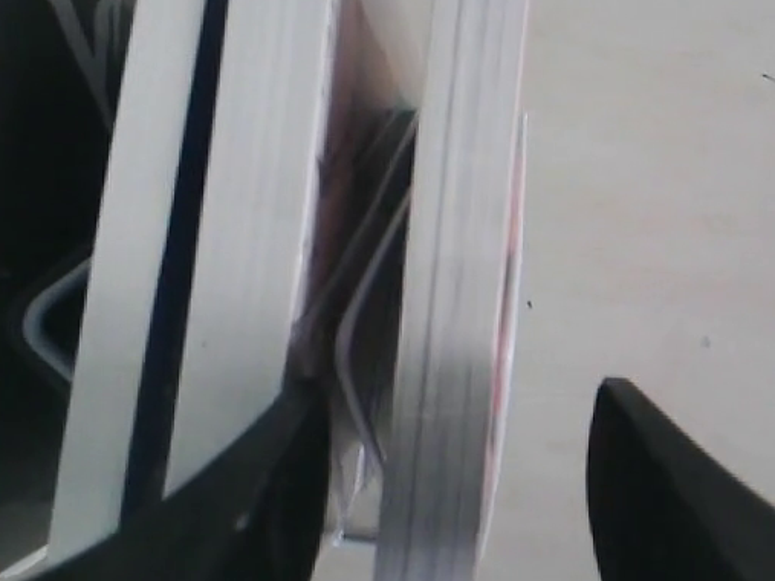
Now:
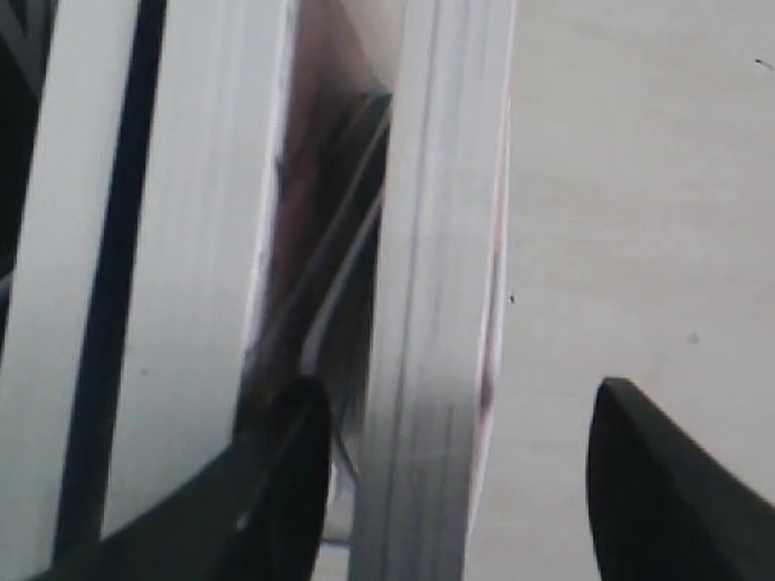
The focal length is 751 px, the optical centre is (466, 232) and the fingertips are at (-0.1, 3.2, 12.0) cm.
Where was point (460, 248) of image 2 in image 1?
[479, 236]
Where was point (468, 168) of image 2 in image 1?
[485, 164]
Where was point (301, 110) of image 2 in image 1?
[338, 121]
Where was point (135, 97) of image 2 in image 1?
[197, 102]
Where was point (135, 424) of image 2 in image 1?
[195, 390]
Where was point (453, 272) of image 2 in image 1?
[471, 255]
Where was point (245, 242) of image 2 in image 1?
[292, 228]
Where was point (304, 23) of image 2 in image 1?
[341, 43]
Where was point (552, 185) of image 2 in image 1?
[567, 195]
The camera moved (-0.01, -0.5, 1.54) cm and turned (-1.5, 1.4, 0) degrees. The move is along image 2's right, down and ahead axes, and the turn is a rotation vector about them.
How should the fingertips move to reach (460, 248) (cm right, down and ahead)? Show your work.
Same point in image 1: (479, 236)
Lens distortion: small
Corrected for the turn = (479, 236) rotated by (1.5, -1.4, 0) degrees = (461, 216)
Parallax in y = 216 - 248 = -32 px
Pixels from centre = 216 - 232 = -16 px
Depth = (focal length * move down - pixels from centre * move ahead) / parallax = (751 * (-0.5) - (-16) * 1.54) / (-32) = (-375.5 - (-24.64)) / (-32) = -350.86 / (-32) = 11.0 cm
Right of the camera = (x - centre x) * depth / focal length = (460 - 466) * 11.0 / 751 = -0.1 cm
Down from the camera = (y - centre y) * depth / focal length = (248 - 232) * 11.0 / 751 = 0.2 cm
Offset = (right, down, depth) - fingertips = (-0.1, 0.2, 11.0) - (-0.1, 3.2, 12.0) = (0.0, -3.0, -1.0) cm
Between the fingers? no
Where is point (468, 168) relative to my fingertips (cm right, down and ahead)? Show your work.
Same point in image 1: (485, 164)
Lens distortion: small
Corrected for the turn = (485, 164) rotated by (1.5, -1.4, 0) degrees = (467, 144)
Parallax in y = 144 - 168 = -24 px
Pixels from centre = 144 - 232 = -88 px
Depth = (focal length * move down - pixels from centre * move ahead) / parallax = (751 * (-0.5) - (-88) * 1.54) / (-24) = (-375.5 - (-135.52)) / (-24) = -239.98 / (-24) = 10.0 cm
Right of the camera = (x - centre x) * depth / focal length = (468 - 466) * 10.0 / 751 = 0.0 cm
Down from the camera = (y - centre y) * depth / focal length = (168 - 232) * 10.0 / 751 = -0.9 cm
Offset = (right, down, depth) - fingertips = (0.0, -0.9, 10.0) - (-0.1, 3.2, 12.0) = (0.1, -4.1, -2.0) cm
Between the fingers? no
